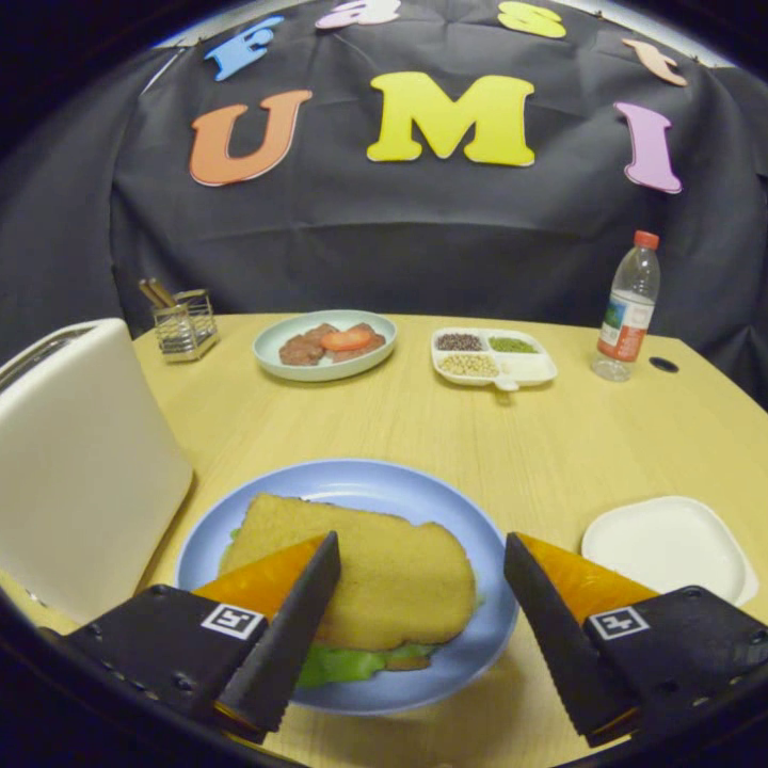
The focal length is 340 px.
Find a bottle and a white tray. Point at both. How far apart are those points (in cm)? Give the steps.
Bottle: pixel (637, 273), depth ~ 35.3 cm
White tray: pixel (528, 369), depth ~ 42.5 cm
Offset across the image ~ 19.3 cm
Depth offset = 42.5 - 35.3 = 7.2 cm
Total distance = sqrt(offset across the image**2 + depth offset**2) = sqrt(19.3**2 + 7.2**2) = 20.6 cm
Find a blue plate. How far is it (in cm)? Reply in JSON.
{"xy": [371, 486], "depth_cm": 23.8}
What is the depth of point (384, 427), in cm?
33.2
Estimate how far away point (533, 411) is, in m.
0.37
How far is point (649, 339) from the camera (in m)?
0.60
